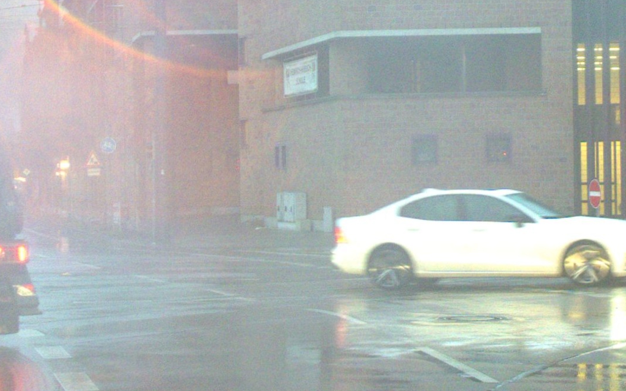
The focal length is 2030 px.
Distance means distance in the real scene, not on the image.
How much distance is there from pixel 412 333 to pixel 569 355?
2.32 meters

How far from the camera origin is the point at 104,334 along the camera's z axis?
1884 centimetres

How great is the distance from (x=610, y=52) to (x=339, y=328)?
38.7m

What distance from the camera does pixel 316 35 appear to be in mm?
72417

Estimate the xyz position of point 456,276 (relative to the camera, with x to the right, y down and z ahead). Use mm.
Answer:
(2041, 1152, 28852)

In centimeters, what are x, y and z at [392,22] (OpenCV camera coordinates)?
(262, -565, 6665)

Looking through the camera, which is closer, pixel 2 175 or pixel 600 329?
pixel 2 175

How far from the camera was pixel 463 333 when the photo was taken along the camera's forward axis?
28.7m

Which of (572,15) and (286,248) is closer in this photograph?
(286,248)

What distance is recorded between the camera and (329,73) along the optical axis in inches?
2822

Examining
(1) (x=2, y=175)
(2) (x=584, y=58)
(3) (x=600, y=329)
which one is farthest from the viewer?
(2) (x=584, y=58)

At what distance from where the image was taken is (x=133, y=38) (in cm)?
1932

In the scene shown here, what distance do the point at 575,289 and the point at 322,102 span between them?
1749 inches

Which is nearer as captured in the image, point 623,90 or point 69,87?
point 69,87

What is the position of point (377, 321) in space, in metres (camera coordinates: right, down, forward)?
(0.94, 1.80, 29.33)

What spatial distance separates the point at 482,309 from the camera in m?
28.6

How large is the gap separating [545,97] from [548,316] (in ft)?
126

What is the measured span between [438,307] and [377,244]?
4.31 feet

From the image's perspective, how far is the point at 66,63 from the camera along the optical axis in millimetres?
19307

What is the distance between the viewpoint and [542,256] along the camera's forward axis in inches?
1115

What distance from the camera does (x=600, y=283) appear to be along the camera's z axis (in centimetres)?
2809

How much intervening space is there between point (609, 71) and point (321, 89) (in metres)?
11.1

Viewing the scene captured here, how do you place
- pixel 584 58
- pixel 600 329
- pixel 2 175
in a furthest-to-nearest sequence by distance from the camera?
pixel 584 58 > pixel 600 329 > pixel 2 175
